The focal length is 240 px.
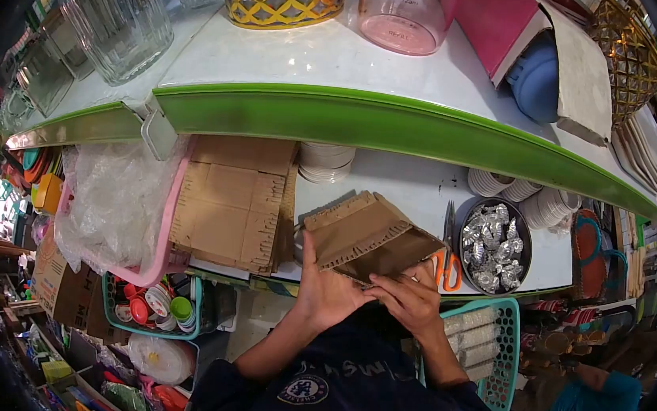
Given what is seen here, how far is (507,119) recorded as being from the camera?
11.7cm

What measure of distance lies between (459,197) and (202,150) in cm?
51.1

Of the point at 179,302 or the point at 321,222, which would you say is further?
the point at 179,302

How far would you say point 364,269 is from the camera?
35.6cm

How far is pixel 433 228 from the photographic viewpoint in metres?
0.462

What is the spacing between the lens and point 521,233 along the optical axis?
442 millimetres

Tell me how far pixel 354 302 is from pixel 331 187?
0.246m

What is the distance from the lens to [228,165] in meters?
0.331

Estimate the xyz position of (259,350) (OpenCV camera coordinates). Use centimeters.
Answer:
(-10.9, 22.9, 32.4)

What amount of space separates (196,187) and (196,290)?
0.478 m

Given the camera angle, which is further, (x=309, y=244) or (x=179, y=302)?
(x=179, y=302)

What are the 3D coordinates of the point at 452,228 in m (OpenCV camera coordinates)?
(0.257, 0.049, 0.457)

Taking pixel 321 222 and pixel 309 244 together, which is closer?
pixel 309 244

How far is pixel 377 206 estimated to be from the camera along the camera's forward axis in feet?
1.274

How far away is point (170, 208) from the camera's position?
311mm

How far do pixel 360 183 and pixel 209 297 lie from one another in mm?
669

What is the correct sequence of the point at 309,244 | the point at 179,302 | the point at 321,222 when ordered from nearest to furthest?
the point at 309,244 < the point at 321,222 < the point at 179,302

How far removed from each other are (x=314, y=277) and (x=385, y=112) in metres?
0.240

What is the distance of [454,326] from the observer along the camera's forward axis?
53.1 cm

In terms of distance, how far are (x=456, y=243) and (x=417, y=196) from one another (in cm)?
13.1

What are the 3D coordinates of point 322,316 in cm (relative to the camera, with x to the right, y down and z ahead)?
(-0.9, 14.9, 30.1)

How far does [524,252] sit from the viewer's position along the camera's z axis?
42.7 cm

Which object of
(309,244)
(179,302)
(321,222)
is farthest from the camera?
(179,302)
